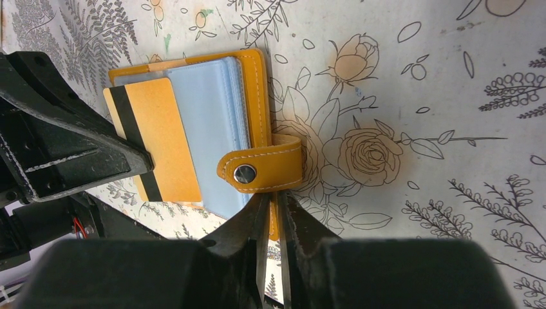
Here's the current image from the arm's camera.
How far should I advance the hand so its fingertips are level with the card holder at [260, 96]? Approx. 1.1 in.
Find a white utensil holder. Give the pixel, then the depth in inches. No white utensil holder in this image.
